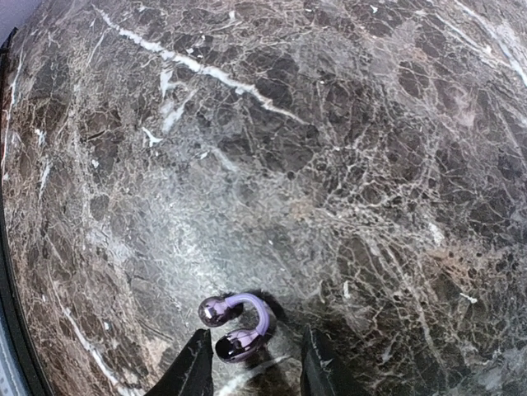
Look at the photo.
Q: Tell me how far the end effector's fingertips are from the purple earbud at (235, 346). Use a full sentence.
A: The separation between the fingertips and the purple earbud at (235, 346) measures 0.008 m.
